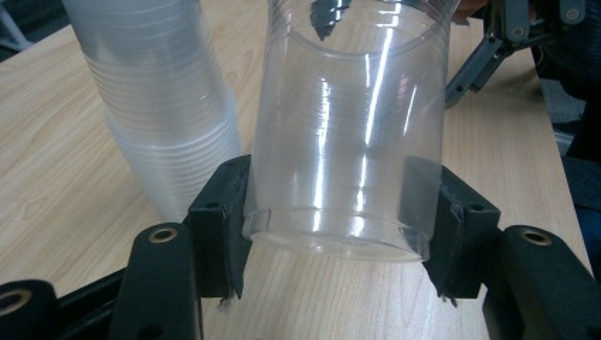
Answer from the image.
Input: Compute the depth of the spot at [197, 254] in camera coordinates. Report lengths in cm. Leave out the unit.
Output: 7.4
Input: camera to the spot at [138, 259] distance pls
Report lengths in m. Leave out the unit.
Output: 0.061
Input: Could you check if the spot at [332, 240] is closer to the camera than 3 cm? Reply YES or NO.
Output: NO.
